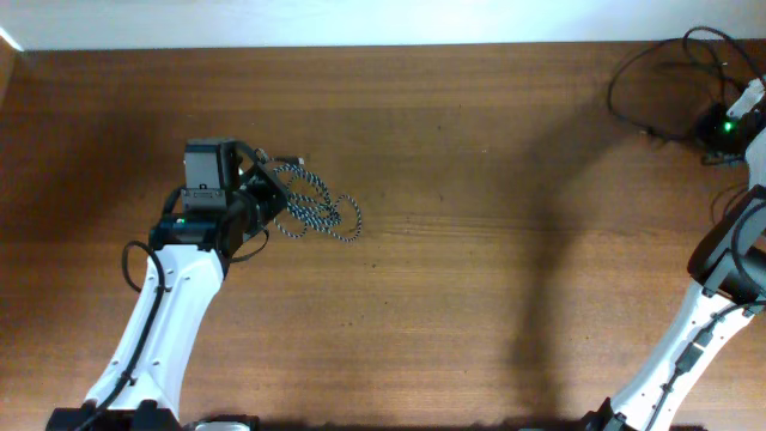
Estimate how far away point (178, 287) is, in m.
0.513
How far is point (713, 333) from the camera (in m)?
0.635
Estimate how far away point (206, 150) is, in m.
0.606
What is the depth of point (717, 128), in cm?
89.8
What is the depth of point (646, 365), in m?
0.686
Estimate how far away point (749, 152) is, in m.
0.746
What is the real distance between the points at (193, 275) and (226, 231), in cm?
7.1
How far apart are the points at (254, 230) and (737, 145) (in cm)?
74.5
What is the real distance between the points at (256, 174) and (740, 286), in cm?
60.3
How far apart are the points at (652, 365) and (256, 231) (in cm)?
53.9
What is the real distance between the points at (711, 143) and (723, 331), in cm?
41.2
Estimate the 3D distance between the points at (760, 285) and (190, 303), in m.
0.612
